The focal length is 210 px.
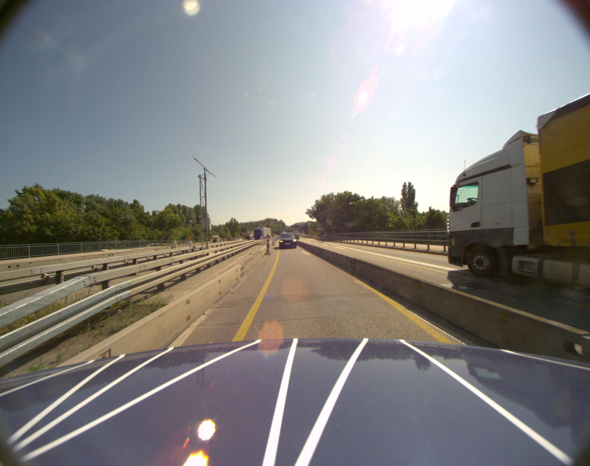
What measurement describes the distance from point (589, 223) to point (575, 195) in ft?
1.91

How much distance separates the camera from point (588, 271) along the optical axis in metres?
3.90

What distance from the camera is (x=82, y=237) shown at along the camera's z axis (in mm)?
26979

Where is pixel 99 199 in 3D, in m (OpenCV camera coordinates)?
(-75.75, -13.70, 79.65)

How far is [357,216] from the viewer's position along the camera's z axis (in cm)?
3690

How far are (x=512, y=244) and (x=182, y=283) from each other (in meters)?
9.40

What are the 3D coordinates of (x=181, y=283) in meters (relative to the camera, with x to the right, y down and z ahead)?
(-3.77, 1.58, 6.81)

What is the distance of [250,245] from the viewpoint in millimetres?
22713

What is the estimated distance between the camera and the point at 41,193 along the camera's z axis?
30.2 meters

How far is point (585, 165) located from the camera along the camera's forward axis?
388cm

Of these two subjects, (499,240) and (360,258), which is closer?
(499,240)

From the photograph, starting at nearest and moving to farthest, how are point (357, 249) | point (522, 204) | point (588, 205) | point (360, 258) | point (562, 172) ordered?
point (588, 205)
point (562, 172)
point (522, 204)
point (360, 258)
point (357, 249)

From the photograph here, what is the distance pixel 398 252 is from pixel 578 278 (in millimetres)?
9959

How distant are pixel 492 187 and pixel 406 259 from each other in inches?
232

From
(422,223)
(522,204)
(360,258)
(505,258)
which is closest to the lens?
(522,204)

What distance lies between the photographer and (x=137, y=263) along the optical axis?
8403 mm

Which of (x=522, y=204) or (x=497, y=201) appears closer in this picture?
(x=522, y=204)

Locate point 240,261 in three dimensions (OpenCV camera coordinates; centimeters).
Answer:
(-346, 160, 1288)

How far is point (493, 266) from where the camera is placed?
18.9ft

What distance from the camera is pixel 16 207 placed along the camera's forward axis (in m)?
27.5

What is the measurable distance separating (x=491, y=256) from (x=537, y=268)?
3.32ft

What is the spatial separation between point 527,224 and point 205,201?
1424cm

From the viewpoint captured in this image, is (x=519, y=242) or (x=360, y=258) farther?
(x=360, y=258)
